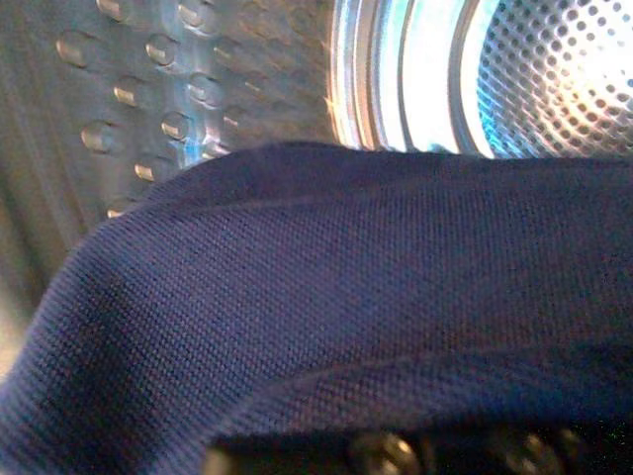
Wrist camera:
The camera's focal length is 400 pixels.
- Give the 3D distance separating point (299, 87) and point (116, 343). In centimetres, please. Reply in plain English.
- Measured point to point, point (299, 87) and point (116, 343) are 39.5 centimetres apart.
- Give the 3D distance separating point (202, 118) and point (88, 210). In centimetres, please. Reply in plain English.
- Measured point to point, point (202, 118) and point (88, 210) are 12.2 centimetres apart.
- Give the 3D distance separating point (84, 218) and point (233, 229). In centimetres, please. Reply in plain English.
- Measured point to point, point (84, 218) and point (233, 229) are 21.8 centimetres apart.
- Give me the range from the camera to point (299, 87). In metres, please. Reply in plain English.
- The range from the camera to point (299, 87) is 0.422 metres.
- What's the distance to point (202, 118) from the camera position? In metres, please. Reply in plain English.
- The distance from the camera to point (202, 118) is 0.328 metres.
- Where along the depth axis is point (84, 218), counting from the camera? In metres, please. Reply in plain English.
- Point (84, 218) is at a depth of 0.248 metres.
